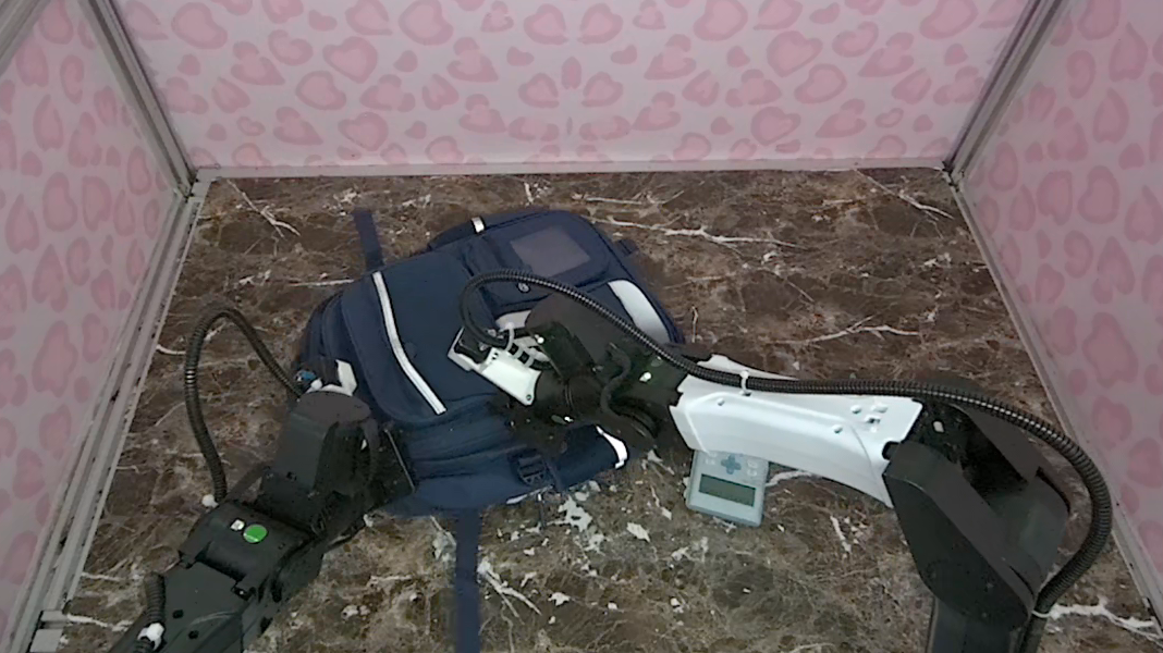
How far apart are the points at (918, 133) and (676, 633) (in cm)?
82.0
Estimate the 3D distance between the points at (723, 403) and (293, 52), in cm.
78.8
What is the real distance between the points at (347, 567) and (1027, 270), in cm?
97.2
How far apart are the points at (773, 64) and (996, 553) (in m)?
0.790
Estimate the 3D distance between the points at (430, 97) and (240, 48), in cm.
26.5
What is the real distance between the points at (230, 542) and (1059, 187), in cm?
106.1
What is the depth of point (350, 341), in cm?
90.5
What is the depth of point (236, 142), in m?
1.233
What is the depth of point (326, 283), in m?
1.103
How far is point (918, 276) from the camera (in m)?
1.102
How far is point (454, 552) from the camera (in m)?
0.875
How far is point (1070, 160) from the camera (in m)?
1.042
